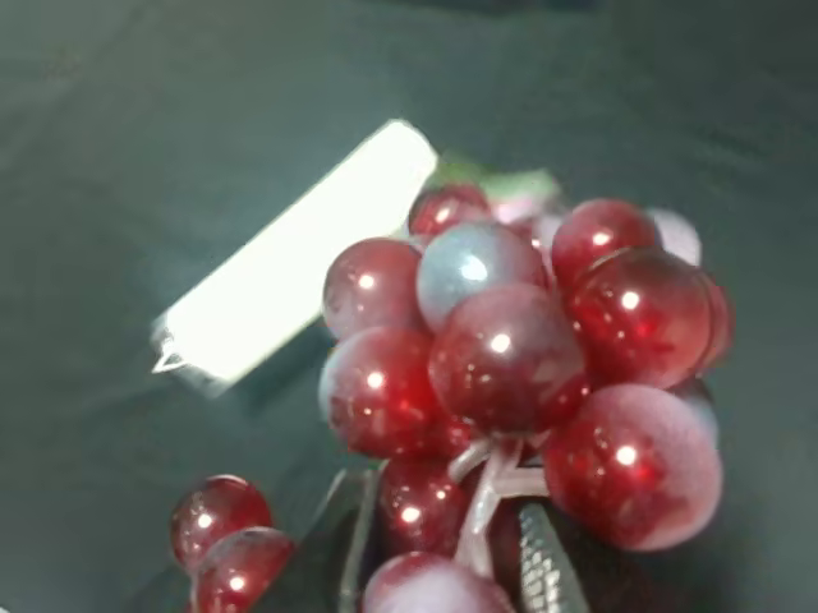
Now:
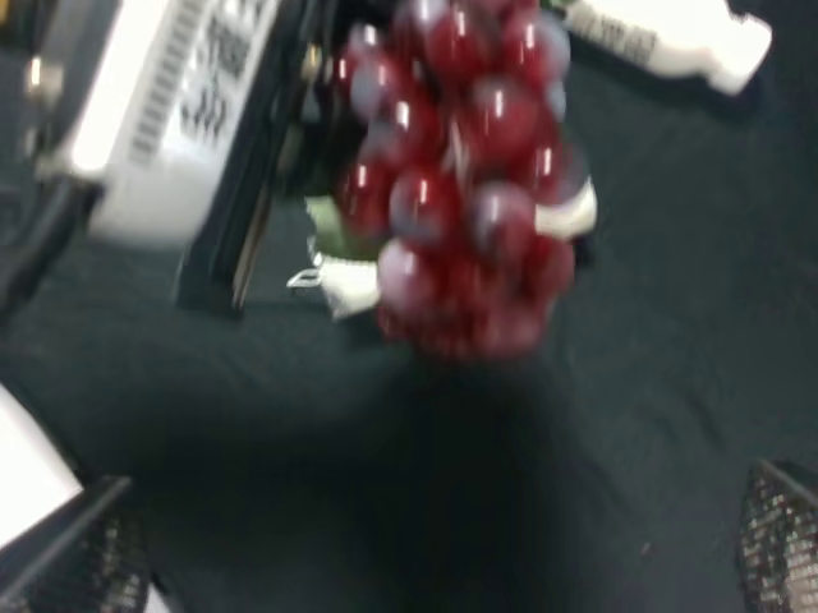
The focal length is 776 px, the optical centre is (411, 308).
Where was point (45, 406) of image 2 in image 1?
out of view
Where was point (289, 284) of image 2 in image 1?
[157, 368]
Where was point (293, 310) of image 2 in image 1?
[172, 396]
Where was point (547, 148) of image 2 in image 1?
moved
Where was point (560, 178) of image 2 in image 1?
moved
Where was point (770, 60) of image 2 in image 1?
out of view
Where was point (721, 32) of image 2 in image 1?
out of view
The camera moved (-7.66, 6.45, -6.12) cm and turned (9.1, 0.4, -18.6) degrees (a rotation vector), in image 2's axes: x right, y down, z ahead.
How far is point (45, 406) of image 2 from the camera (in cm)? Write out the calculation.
In image 1: out of view, so can't triangulate
Estimated depth: about 44.8 cm
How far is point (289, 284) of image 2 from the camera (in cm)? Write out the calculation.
In image 1: (157, 368)
Lens distortion: small
With the camera's turn undone = (157, 368) rotated by (-9.1, -0.4, 18.6) degrees = (121, 405)
Parallax in x = 121 - 289 = -168 px
Pixels from centre = 121 - 411 = -290 px
Depth = (focal length * move right - pixels from centre * move ahead) / parallax = (776 * (-7.66) - (-290) * (-6.12)) / (-168) = (-5944.16 - 1774.8) / (-168) = -7718.96 / (-168) = 45.9 cm
